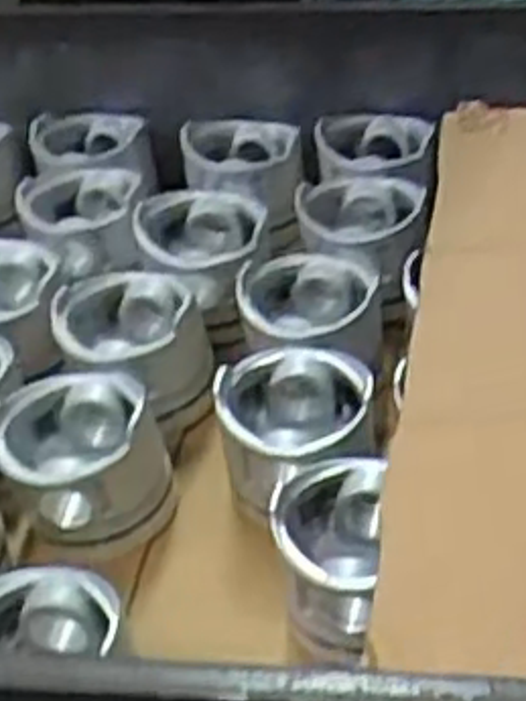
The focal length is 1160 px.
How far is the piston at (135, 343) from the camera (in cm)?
89.6
